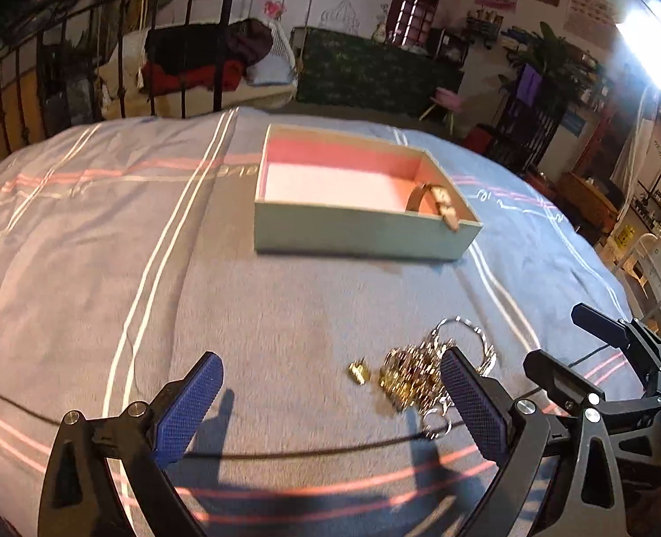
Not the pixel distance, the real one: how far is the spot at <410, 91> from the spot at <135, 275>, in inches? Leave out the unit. 119.1
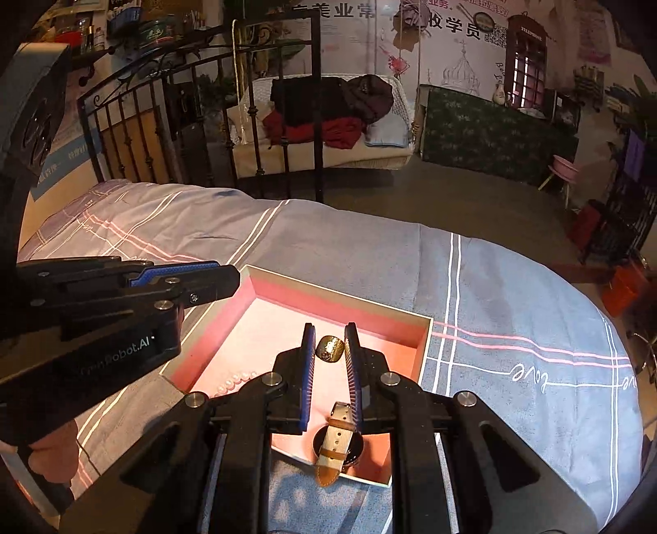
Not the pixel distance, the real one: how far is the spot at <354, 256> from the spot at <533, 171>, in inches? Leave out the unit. 108.0
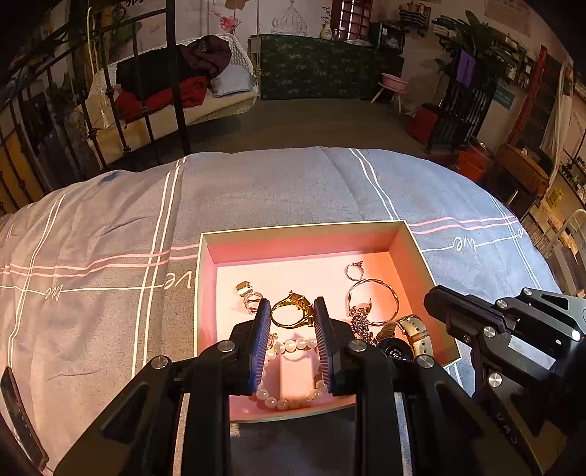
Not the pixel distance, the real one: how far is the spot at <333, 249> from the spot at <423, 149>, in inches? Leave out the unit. 75.0
